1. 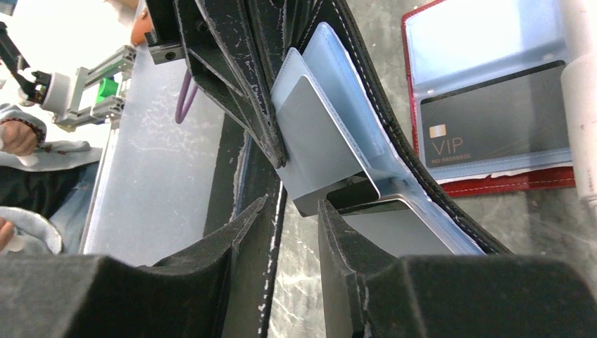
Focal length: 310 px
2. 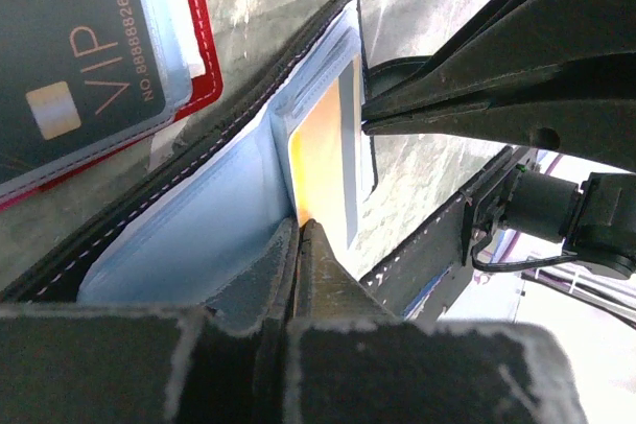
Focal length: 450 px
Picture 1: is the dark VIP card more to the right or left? right
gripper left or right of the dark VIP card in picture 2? right
